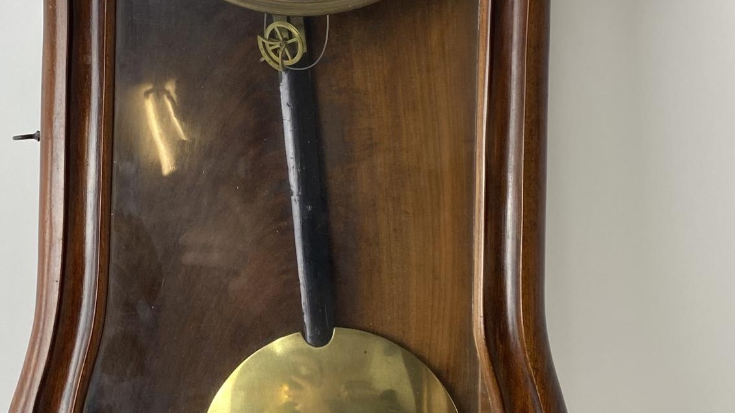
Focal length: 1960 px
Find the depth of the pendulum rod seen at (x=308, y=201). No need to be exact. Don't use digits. one hundred twenty-one centimetres
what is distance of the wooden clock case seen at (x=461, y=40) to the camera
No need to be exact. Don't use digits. one hundred twenty-one centimetres
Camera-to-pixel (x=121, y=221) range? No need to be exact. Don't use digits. one hundred nineteen centimetres
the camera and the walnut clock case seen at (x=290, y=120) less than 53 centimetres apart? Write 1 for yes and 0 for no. 0
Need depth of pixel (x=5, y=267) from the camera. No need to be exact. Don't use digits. one hundred thirty-two centimetres
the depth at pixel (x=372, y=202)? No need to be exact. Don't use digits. one hundred twenty-one centimetres
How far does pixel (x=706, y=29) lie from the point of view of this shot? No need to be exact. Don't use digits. one hundred thirty-three centimetres
